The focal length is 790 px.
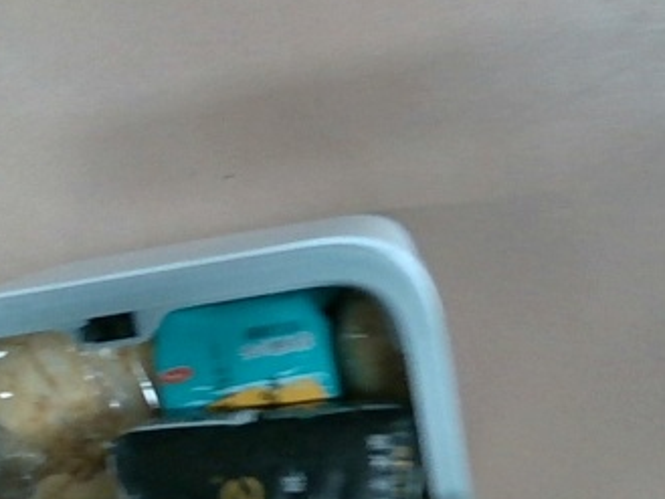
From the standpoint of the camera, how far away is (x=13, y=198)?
30.6 centimetres

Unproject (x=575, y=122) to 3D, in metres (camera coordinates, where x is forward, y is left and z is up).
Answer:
(0.283, -0.089, 0.047)

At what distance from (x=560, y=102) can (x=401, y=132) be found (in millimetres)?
59

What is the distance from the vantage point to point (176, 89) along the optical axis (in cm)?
29.5

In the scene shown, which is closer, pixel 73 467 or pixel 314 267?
pixel 314 267

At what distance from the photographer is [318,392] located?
0.679 ft

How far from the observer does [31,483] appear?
0.231 meters

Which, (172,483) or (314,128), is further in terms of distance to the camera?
(314,128)

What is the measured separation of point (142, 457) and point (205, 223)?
12.4 centimetres

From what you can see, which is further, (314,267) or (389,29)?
(389,29)

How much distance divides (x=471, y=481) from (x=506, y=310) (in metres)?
0.071

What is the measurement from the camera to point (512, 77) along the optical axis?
283 mm

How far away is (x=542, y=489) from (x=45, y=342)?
196mm

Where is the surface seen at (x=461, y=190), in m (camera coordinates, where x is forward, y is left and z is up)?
(0.291, -0.048, 0.022)

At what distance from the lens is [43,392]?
223mm

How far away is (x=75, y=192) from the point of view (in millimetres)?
304

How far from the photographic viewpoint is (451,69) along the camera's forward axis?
285 millimetres
